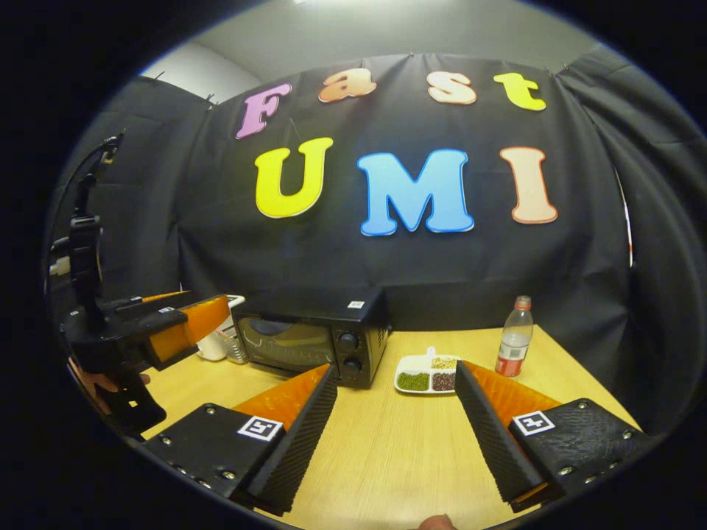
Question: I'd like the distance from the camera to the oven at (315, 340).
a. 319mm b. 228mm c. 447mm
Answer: c.

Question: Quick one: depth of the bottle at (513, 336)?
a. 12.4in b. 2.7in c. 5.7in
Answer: a.

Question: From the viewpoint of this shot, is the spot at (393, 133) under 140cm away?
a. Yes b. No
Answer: a.

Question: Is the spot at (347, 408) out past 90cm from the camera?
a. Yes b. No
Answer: b.

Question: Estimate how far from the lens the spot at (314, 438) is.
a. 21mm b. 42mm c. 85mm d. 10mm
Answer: c.

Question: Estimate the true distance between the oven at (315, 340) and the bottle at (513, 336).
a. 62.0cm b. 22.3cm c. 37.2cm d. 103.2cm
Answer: c.

